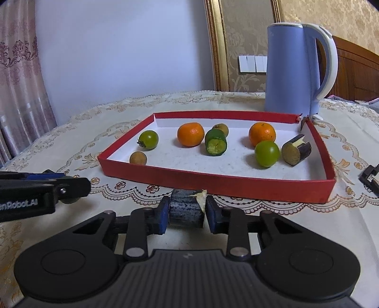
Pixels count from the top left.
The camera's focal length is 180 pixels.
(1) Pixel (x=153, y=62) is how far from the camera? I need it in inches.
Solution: Around 35.7 inches.
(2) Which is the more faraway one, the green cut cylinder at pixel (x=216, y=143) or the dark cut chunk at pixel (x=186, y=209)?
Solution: Looks like the green cut cylinder.
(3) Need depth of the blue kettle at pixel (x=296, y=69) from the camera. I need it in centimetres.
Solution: 29.3 centimetres, roughly.
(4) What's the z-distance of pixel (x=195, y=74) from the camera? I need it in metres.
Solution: I'd say 0.931 metres.
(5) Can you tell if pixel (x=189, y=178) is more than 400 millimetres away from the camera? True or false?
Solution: False
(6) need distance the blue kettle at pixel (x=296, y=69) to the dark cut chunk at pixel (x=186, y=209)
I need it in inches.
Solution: Around 14.6 inches, point to point.
